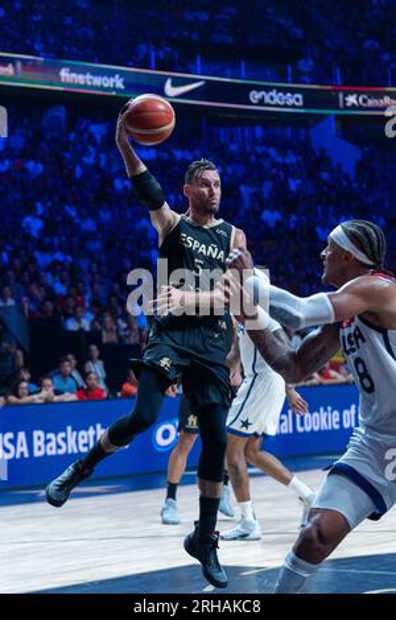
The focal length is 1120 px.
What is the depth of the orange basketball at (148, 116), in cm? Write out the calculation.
Endpoints: (122, 119), (175, 119)
Physical size ~ 30.9 cm
Size in pixels = 175 - 122 = 53 px
Distance = focal length * physical size / size in pixels = 1120 * 30.9 / 53 = 653.0 cm
